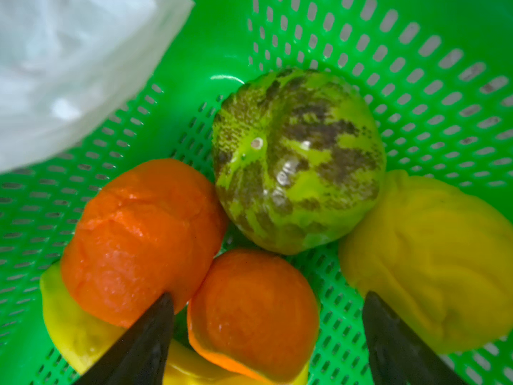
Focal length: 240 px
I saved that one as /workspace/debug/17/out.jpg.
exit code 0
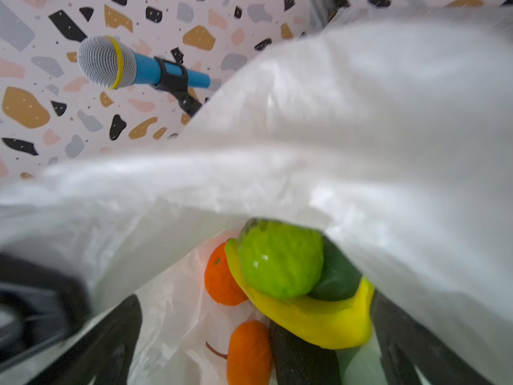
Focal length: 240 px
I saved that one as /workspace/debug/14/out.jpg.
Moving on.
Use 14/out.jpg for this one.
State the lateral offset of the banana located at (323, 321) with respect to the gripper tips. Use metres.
About 0.054 m right, I think.
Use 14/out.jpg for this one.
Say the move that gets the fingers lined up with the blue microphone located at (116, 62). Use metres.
The move is 0.147 m left and 0.072 m up.
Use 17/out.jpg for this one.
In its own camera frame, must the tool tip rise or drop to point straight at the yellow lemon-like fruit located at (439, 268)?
The gripper should go up.
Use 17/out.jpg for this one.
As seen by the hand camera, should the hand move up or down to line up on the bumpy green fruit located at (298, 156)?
That's a move up.
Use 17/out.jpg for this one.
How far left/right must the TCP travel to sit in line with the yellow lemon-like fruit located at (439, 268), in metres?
Around 0.061 m right.
